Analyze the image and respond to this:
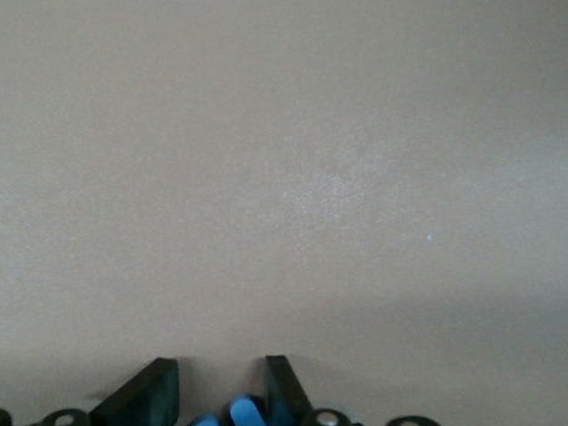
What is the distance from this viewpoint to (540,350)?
17.2 cm

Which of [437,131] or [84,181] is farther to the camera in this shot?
[437,131]

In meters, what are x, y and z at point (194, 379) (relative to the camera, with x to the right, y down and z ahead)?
(-0.030, 0.055, 0.152)

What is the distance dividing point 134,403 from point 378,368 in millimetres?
83

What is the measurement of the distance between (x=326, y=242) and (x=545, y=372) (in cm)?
9.1

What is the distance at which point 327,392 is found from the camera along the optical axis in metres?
0.16

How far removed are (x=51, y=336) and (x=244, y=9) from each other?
0.440 ft

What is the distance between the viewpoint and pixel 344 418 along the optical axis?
0.12 metres

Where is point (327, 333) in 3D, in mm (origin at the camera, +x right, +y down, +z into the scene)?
(15, 41, 161)

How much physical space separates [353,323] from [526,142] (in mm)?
96

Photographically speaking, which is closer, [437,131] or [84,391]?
[84,391]

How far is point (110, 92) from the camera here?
0.526ft

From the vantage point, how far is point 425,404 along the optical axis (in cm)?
16.3

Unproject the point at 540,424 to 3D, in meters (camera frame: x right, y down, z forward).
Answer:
(0.090, 0.074, 0.168)

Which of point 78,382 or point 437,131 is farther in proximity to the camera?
point 437,131

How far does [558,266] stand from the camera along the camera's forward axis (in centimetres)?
17.8

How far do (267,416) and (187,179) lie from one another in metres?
0.08

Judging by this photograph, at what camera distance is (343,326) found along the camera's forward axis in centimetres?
16.2

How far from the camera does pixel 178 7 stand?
0.17 metres

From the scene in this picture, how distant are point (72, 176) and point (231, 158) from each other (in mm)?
55

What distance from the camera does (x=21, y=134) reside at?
153 millimetres
